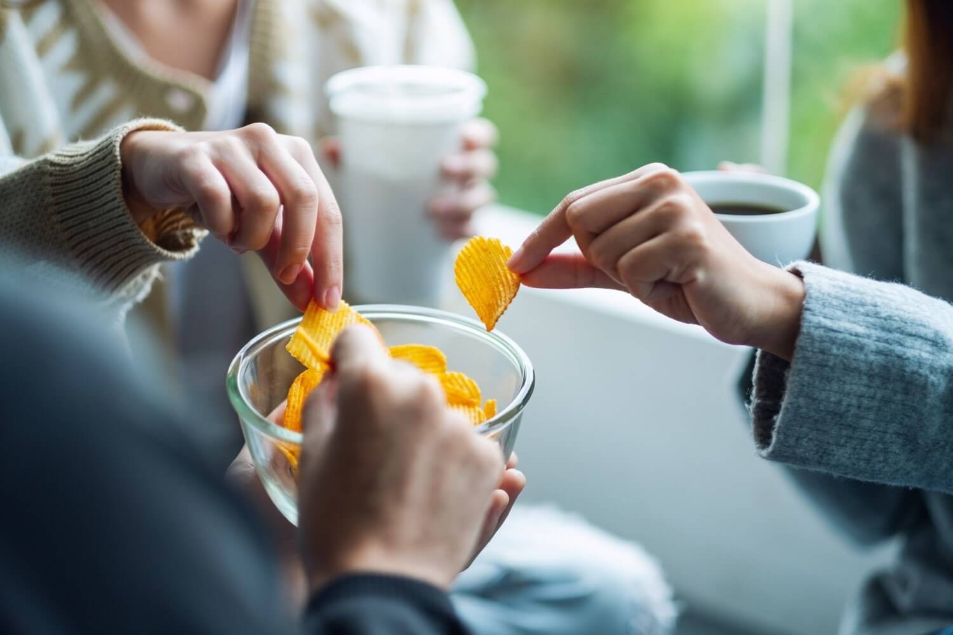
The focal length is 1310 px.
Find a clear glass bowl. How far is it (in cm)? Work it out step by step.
Location: (397, 327)
Edges: (237, 410), (523, 353)
Span in pixels = √((523 − 237)² + (410 − 353)²) = 292 px
Real span ≈ 14.5 cm
Depth = focal length × real span ÷ span in pixels = 1310 × 14.5 ÷ 292 = 65.1 cm
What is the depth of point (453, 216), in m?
0.926
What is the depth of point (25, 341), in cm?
40.5
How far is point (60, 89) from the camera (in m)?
0.937
